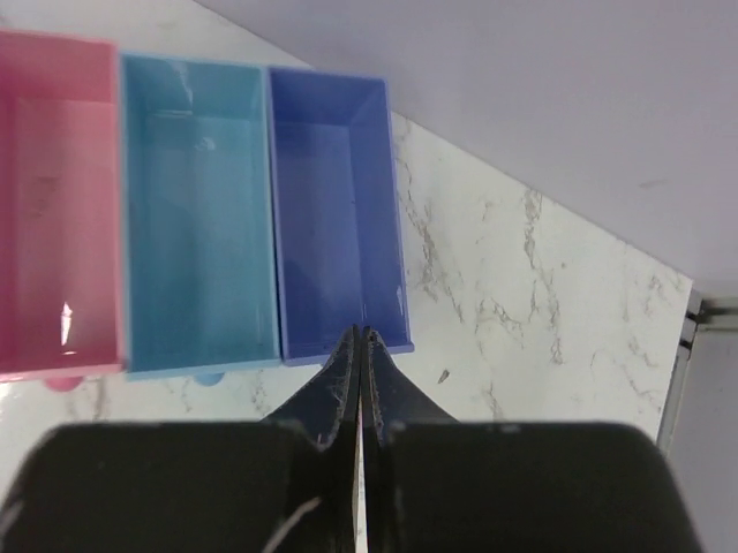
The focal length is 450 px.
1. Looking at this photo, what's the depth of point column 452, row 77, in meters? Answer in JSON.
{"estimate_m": 0.295}
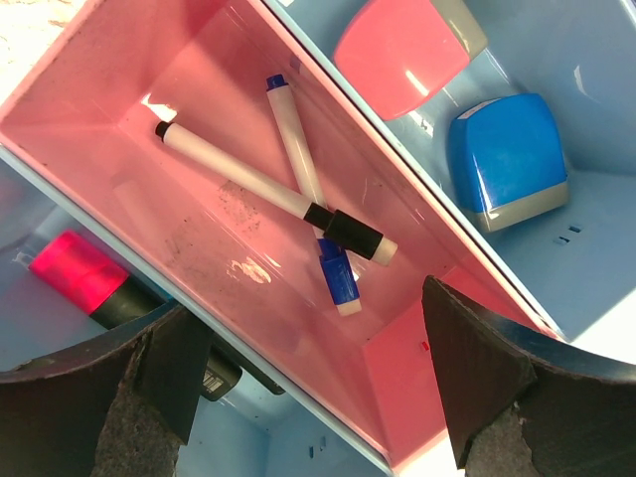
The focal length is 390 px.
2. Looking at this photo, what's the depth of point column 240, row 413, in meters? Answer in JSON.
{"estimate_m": 0.217}
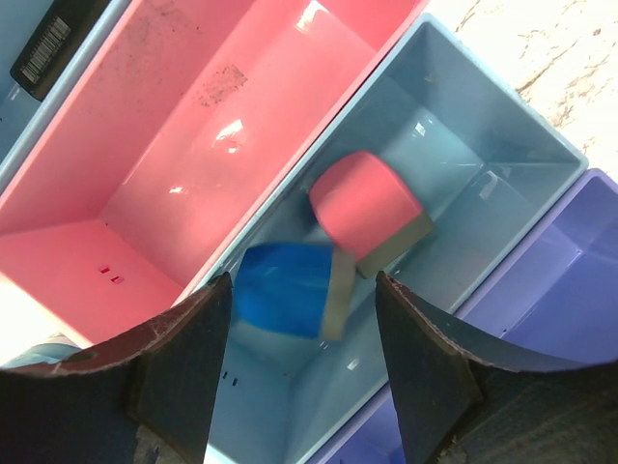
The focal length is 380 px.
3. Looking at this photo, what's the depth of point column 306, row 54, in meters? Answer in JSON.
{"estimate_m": 0.187}
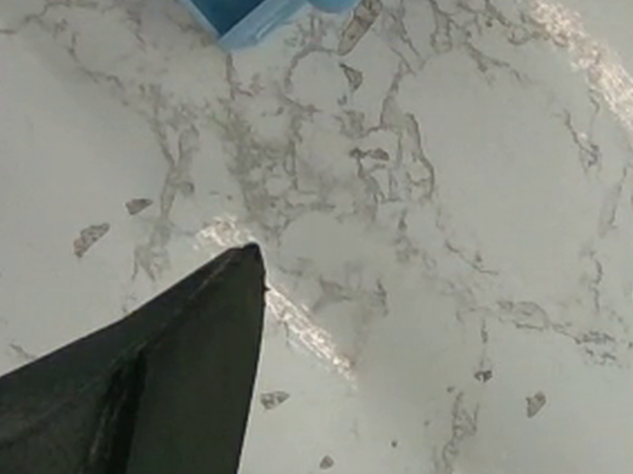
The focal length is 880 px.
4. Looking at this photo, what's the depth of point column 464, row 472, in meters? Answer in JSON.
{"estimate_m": 0.361}
